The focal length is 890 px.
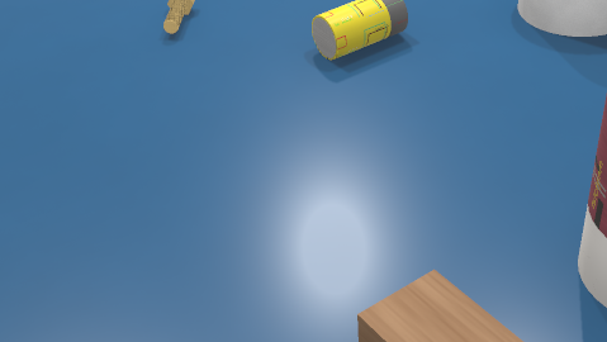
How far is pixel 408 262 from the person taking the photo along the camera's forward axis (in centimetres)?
47.1

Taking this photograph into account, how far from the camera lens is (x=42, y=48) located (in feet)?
2.218

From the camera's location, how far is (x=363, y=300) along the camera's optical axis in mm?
452

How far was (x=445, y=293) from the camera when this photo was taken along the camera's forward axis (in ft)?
1.345

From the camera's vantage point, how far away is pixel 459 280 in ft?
1.507

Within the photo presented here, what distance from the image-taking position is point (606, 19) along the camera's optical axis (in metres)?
0.625

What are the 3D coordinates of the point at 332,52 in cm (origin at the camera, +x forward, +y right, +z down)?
(62.2, 2.0, -8.3)

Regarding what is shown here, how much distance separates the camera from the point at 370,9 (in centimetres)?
62.3

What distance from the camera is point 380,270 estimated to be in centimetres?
46.8

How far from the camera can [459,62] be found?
2.029ft
